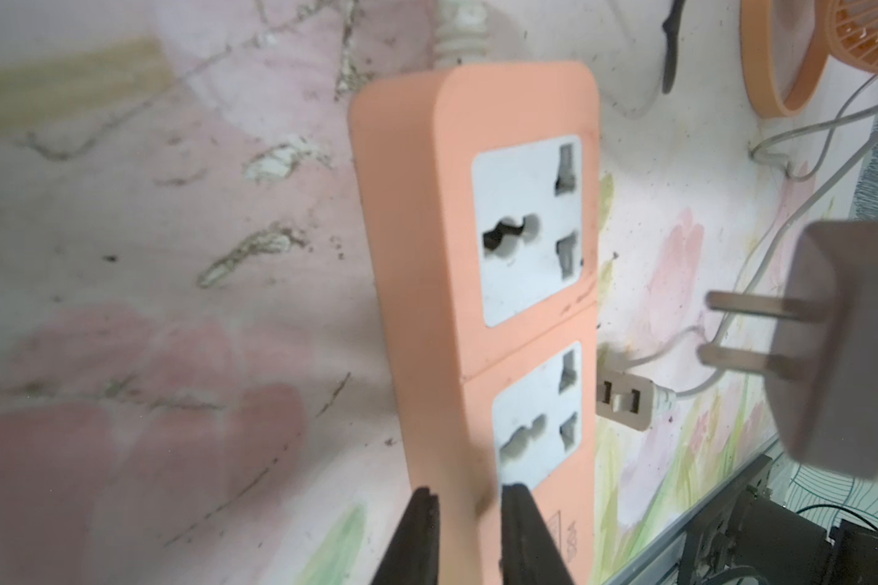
How far across, left or right, is the beige plug near (848, 350) from the jaws in cm? Use a full sentence. Lining my fingers up with the beige plug near (848, 350) takes a sideways move of 6.1cm to the right.
What is the distance between the camera and the beige plug near (848, 350) in cm? Use a full sentence. The beige plug near (848, 350) appears at a camera distance of 6.7cm.
My hand camera: how far up or down to the beige plug near (848, 350) from my aim in cm? Use a full sentence. The gripper-frame vertical offset from the gripper line to the beige plug near (848, 350) comes out to 4.8cm up.
